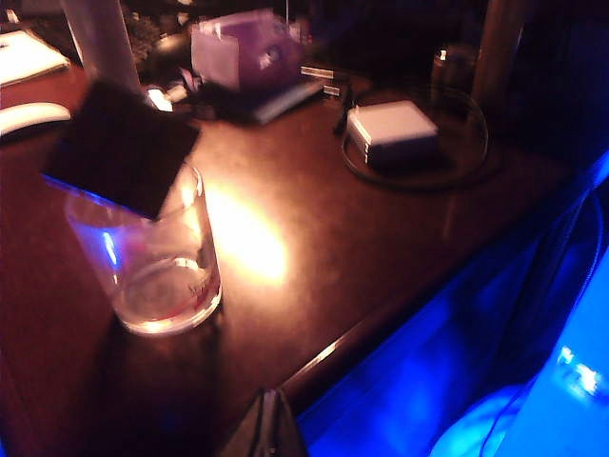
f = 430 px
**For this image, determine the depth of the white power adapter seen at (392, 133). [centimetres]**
~44.8 centimetres.

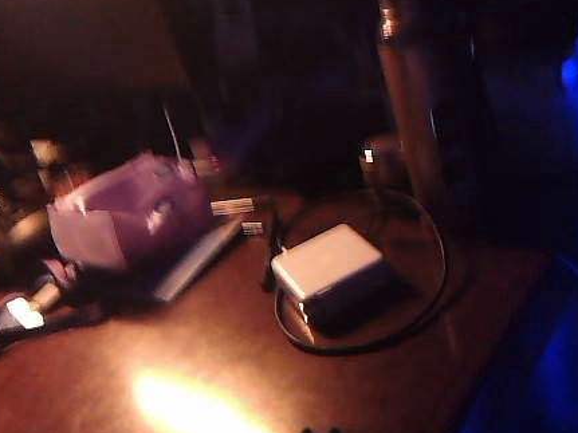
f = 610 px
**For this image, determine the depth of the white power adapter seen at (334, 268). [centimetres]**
~50.2 centimetres.

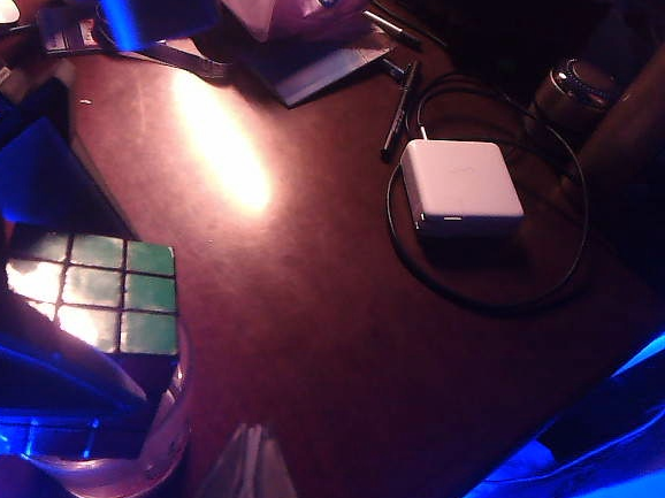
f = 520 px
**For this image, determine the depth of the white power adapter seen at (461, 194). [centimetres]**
~39.6 centimetres.

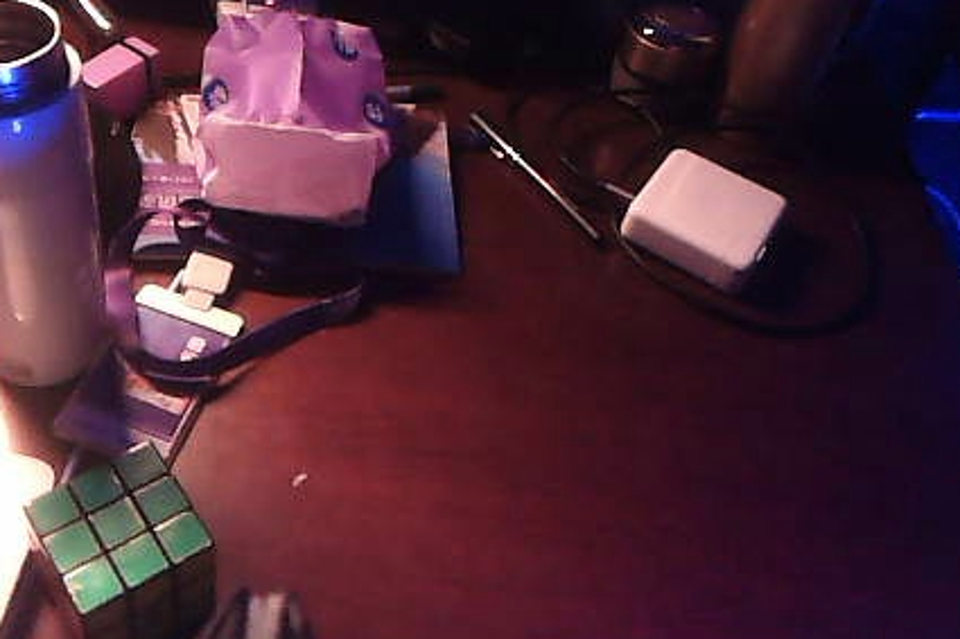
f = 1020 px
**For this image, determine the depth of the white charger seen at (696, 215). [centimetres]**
~62.5 centimetres.

